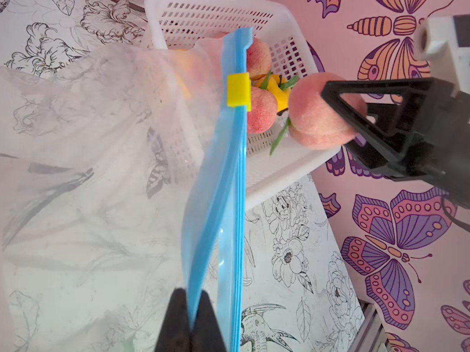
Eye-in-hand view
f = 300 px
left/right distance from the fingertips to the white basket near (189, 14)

Left by 0.1in

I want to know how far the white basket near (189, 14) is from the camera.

16.4in

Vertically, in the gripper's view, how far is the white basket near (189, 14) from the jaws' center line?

Up by 1.5in

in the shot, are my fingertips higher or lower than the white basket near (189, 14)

Lower

